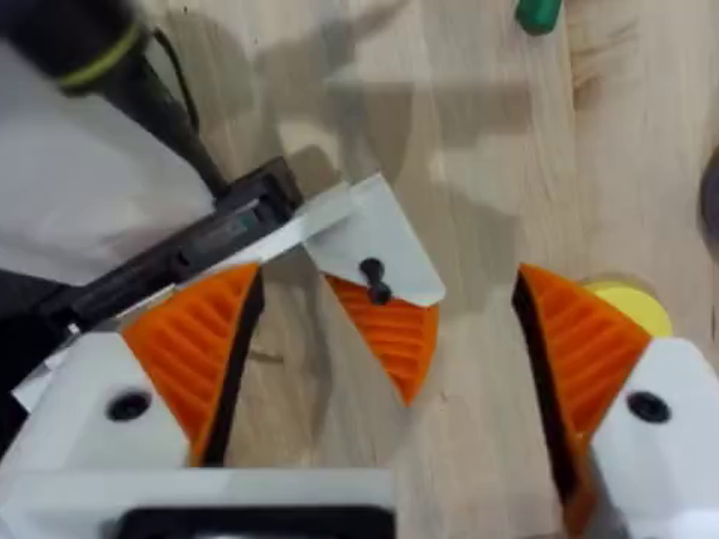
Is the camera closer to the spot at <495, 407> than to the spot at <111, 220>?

no

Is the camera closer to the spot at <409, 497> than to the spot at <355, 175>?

no

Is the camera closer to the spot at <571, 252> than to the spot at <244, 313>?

no

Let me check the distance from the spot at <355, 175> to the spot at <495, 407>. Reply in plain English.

Roughly 21.2 cm in a straight line.

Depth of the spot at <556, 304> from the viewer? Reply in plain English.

15.1 cm.

